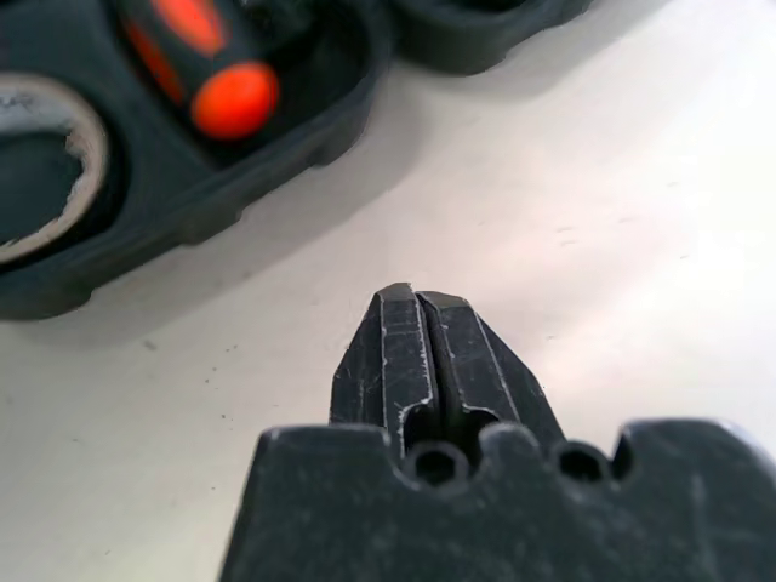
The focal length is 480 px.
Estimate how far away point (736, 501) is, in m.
0.045
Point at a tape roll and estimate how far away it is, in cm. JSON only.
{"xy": [36, 103], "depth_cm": 12.9}
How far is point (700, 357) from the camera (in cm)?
14.8
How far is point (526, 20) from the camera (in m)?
0.147
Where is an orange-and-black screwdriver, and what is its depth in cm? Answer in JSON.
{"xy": [200, 53], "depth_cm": 12.8}
